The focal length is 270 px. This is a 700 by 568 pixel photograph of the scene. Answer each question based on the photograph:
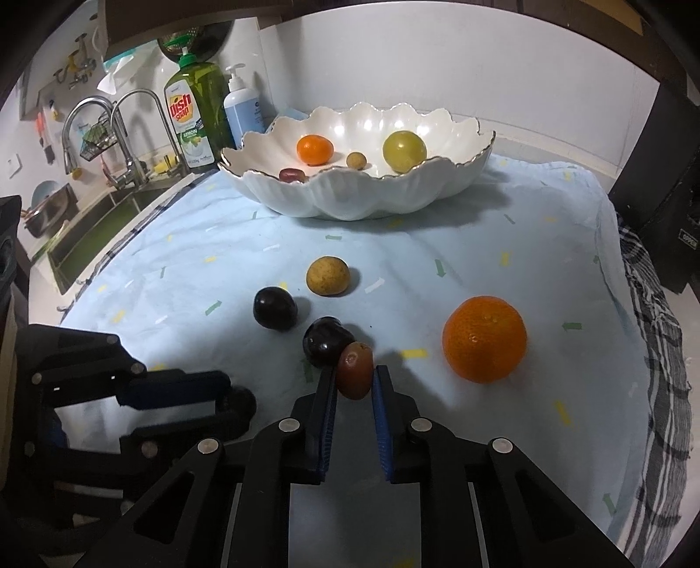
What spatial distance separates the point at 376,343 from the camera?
0.482ft

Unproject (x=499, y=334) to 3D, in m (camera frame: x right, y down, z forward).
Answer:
(0.066, 0.015, 0.108)

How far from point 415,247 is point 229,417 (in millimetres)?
164

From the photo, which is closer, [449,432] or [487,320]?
[449,432]

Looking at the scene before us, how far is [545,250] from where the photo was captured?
0.18m

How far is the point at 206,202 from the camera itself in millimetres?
294

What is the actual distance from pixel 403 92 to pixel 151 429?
44.7 centimetres

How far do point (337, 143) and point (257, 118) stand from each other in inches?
6.69

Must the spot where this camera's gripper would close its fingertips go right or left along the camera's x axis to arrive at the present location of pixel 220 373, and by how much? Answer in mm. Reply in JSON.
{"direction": "left", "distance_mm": 67}

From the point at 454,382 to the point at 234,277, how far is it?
0.560ft

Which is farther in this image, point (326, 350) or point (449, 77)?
point (449, 77)

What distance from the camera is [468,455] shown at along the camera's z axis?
66mm

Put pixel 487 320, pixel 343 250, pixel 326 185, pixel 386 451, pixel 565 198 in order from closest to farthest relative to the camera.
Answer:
pixel 386 451 → pixel 487 320 → pixel 326 185 → pixel 343 250 → pixel 565 198

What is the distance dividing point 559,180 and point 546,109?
0.11 meters

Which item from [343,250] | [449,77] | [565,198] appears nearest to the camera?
[343,250]

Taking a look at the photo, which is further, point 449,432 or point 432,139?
point 432,139

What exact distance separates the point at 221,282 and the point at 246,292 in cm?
3.0

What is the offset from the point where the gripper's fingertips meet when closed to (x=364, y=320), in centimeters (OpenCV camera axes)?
(0.5, -2.5, 2.8)

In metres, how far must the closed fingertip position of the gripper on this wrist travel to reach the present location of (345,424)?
0.03

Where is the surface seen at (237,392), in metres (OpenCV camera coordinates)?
(-0.057, 0.045, 0.118)

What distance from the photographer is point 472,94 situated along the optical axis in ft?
0.86

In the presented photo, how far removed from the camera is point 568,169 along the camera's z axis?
0.766 feet

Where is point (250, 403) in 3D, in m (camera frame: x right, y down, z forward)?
(-0.050, 0.050, 0.117)

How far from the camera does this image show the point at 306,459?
0.07 meters

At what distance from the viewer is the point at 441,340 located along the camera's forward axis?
142 millimetres

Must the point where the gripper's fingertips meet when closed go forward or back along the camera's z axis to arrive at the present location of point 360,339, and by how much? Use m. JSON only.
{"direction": "forward", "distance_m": 0.021}

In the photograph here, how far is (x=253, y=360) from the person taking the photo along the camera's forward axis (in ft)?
0.48
